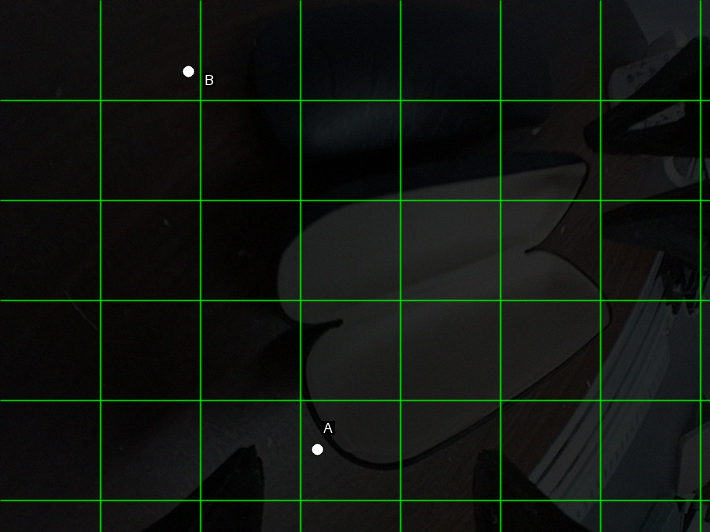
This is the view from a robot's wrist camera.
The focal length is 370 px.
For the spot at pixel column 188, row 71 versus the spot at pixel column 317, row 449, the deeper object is the spot at pixel column 317, row 449.
